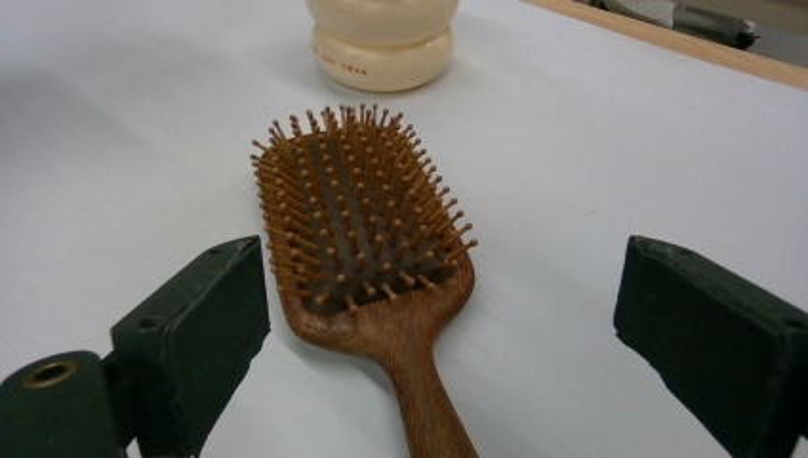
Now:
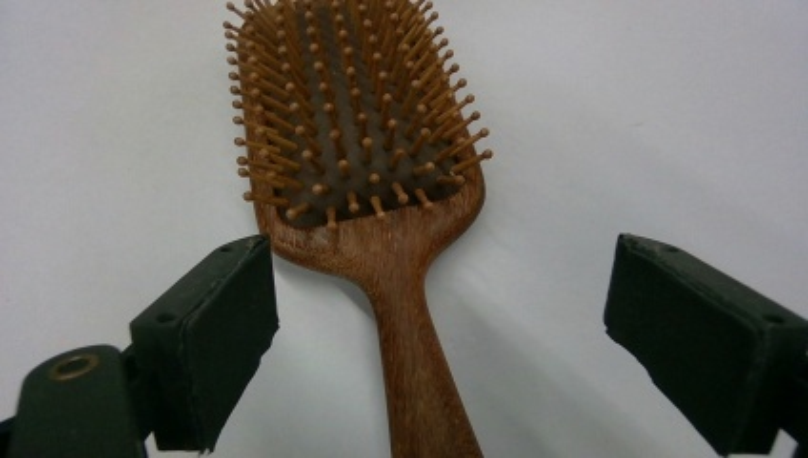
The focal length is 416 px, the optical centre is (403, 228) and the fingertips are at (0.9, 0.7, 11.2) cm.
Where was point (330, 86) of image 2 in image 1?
[344, 198]
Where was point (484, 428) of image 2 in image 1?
out of view
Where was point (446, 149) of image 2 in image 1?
[440, 241]
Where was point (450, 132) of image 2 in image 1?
[441, 228]
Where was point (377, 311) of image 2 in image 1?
[396, 382]
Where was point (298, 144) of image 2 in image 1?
[318, 244]
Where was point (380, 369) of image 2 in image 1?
[402, 435]
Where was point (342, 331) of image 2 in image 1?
[363, 406]
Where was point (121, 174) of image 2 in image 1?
[154, 282]
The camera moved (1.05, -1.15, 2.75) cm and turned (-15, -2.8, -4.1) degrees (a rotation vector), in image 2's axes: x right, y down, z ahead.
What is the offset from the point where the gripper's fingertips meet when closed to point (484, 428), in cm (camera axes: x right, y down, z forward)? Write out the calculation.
Same point in image 1: out of view, so can't triangulate
Depth by eye: about 12.9 cm
Right of the camera = (x - centre x) * depth / focal length = (484 - 403) * 12.9 / 416 = 2.5 cm
Down from the camera = (y - centre y) * depth / focal length = (428 - 228) * 12.9 / 416 = 6.2 cm
Offset = (right, down, depth) - fingertips = (2.5, 6.2, 12.9) - (0.9, 0.7, 11.2) = (1.6, 5.5, 1.7) cm
Would the fingertips close on that exact spot? no
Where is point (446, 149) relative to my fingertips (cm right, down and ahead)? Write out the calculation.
Same point in image 1: (440, 241)
Lens distortion: small
Without the rotation = (440, 241) rotated by (15, 2.8, 4.1) degrees = (465, 134)
Parallax in x = 465 - 446 = 19 px
Pixels from centre = 465 - 403 = 62 px
Depth = (focal length * move right - pixels from centre * move ahead) / parallax = (416 * 1.05 - 62 * 2.75) / 19 = (436.8 - 170.5) / 19 = 266.3 / 19 = 14.0 cm
Right of the camera = (x - centre x) * depth / focal length = (446 - 403) * 14.0 / 416 = 1.4 cm
Down from the camera = (y - centre y) * depth / focal length = (149 - 228) * 14.0 / 416 = -2.7 cm
Offset = (right, down, depth) - fingertips = (1.4, -2.7, 14.0) - (0.9, 0.7, 11.2) = (0.5, -3.4, 2.8) cm
Would the fingertips close on that exact spot? no
